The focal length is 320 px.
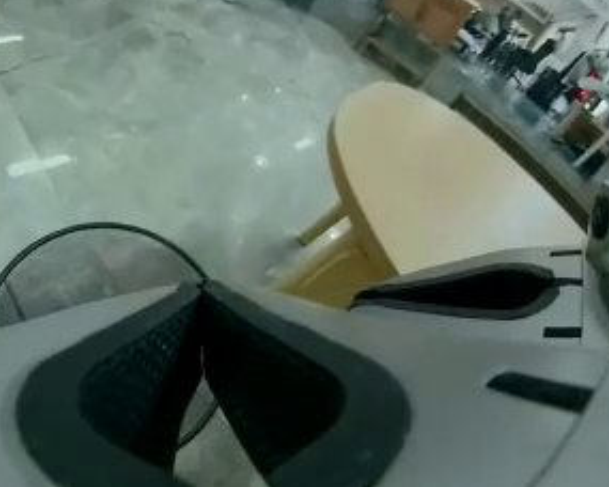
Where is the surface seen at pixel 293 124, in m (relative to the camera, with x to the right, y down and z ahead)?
(-0.024, -0.415, 1.125)

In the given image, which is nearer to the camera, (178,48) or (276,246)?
(276,246)

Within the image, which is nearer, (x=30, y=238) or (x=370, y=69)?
(x=30, y=238)

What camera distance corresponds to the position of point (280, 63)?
4.574 ft

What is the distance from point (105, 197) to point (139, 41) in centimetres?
74.9

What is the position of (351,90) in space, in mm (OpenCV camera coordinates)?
(282, -770, 1622)

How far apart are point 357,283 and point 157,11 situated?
1.51 m

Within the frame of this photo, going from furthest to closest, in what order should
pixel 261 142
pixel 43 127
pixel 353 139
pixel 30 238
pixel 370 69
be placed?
pixel 370 69, pixel 261 142, pixel 43 127, pixel 30 238, pixel 353 139

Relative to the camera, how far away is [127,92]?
2.457ft

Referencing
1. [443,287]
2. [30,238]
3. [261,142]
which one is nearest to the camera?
[443,287]

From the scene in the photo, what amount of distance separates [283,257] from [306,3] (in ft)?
8.55

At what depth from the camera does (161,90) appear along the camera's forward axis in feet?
2.74

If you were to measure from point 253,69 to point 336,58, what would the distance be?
877 millimetres

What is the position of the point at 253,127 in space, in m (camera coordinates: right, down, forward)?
(-0.151, -0.364, 0.985)

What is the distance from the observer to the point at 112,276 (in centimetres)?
52.5

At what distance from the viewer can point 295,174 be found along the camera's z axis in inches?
38.28

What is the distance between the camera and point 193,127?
0.83 metres

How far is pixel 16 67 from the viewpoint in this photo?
548 millimetres

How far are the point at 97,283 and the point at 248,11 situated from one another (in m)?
1.90

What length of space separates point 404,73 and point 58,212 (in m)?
2.50

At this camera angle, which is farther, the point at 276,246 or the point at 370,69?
the point at 370,69

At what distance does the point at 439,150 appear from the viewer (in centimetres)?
38.8

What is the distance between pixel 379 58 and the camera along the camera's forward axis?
230.0 centimetres
